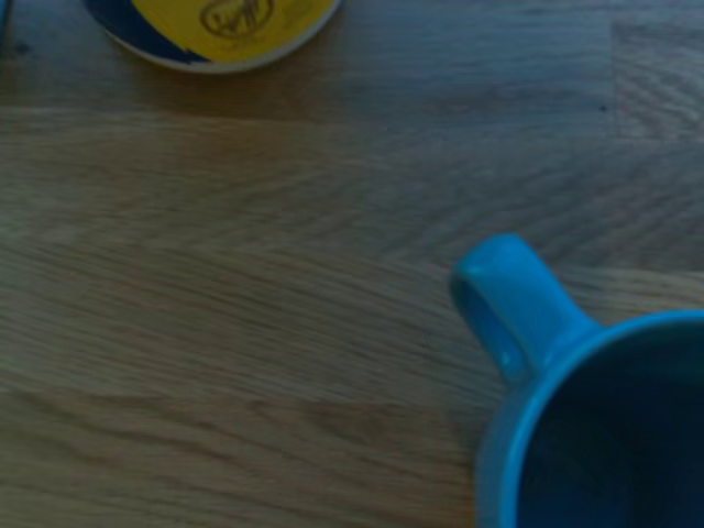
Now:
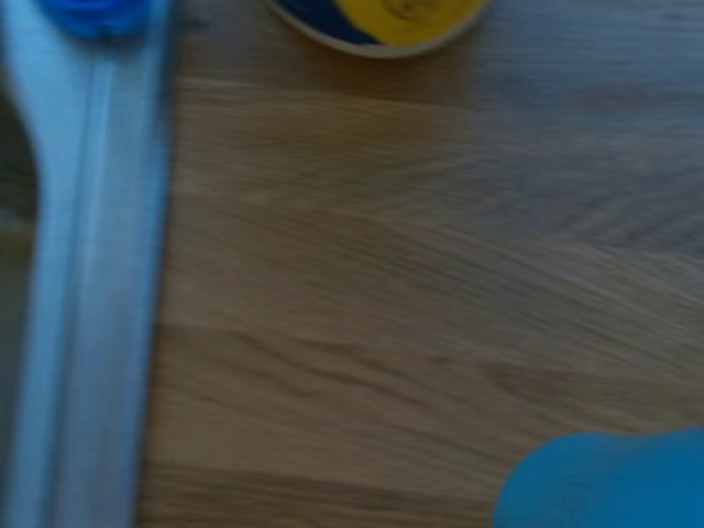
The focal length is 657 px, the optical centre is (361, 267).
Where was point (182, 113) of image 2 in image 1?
out of view
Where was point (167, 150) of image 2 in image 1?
out of view
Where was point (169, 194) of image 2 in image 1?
out of view
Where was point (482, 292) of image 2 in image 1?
[310, 321]
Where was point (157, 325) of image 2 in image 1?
out of view
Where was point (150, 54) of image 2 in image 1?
out of view
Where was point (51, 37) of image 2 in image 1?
out of view
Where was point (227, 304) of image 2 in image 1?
[17, 359]
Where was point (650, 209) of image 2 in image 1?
[492, 214]
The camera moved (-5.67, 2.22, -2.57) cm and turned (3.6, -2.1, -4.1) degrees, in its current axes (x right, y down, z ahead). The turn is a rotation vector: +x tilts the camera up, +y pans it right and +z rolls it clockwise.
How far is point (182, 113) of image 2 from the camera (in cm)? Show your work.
Match in image 1: out of view, so can't triangulate
Depth ≈ 26.2 cm
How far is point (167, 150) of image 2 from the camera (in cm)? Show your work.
Match in image 1: out of view, so can't triangulate
Depth ≈ 25.7 cm
